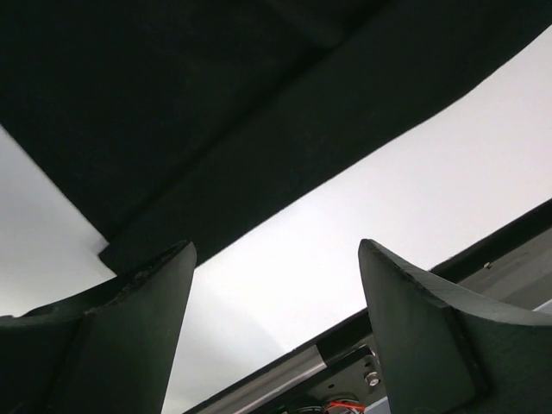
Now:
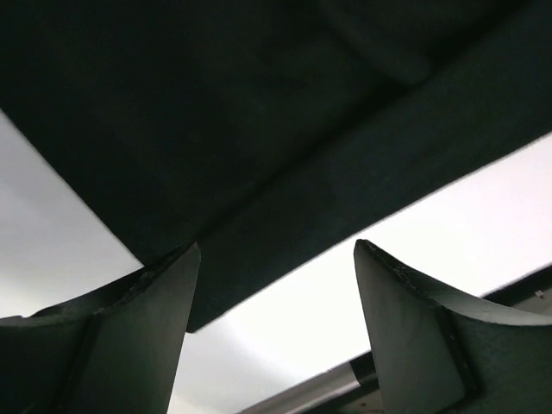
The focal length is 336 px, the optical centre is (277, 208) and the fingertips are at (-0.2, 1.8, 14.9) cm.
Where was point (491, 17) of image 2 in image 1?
out of view
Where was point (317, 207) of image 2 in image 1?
[261, 169]
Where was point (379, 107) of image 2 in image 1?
[304, 70]
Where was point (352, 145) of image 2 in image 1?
[284, 107]
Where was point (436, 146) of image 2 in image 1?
[361, 109]
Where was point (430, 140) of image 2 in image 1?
[355, 102]
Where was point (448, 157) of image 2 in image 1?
[374, 120]
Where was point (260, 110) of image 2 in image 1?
[197, 74]
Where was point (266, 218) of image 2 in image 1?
[213, 179]
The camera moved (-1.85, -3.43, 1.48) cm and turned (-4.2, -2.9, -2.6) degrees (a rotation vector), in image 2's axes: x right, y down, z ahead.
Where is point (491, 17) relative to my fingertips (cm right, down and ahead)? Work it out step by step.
Match in image 1: out of view, so can't triangulate
Depth: about 13.2 cm
Right of the camera: about 8.6 cm
Down from the camera: about -7.6 cm
From the fingertips = (right, down, depth) - fingertips = (8.6, -7.6, 13.2) - (-0.2, 1.8, 14.9) = (8.8, -9.4, -1.7) cm
Between the fingers? no
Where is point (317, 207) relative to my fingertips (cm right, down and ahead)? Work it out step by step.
Match in image 1: (261, 169)
Lens distortion: small
Corrected for the turn = (261, 169) rotated by (4.2, 2.9, 2.6) degrees = (280, 144)
Parallax in y = 144 - 207 = -63 px
Pixels from centre = 144 - 208 = -64 px
Depth = (focal length * move down - pixels from centre * move ahead) / parallax = (336 * (-3.43) - (-64) * 1.48) / (-63) = (-1152.48 - (-94.72)) / (-63) = -1057.76 / (-63) = 16.8 cm
Right of the camera = (x - centre x) * depth / focal length = (317 - 277) * 16.8 / 336 = 2.0 cm
Down from the camera = (y - centre y) * depth / focal length = (207 - 208) * 16.8 / 336 = -0.1 cm
From the fingertips = (right, down, depth) - fingertips = (2.0, -0.1, 16.8) - (-0.2, 1.8, 14.9) = (2.2, -1.9, 1.9) cm
Between the fingers? no
